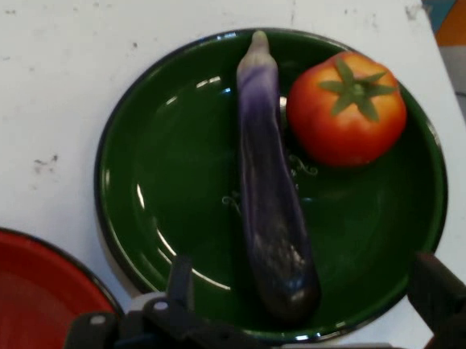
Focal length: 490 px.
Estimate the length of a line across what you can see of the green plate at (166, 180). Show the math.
Actual span ≈ 22.0 cm
Edge pixels: (106, 127), (432, 251)
Span in the image = √((432 − 106)² + (251 − 127)²) = 349 px
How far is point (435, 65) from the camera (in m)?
0.388
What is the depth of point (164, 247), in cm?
32.1
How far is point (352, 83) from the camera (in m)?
0.304
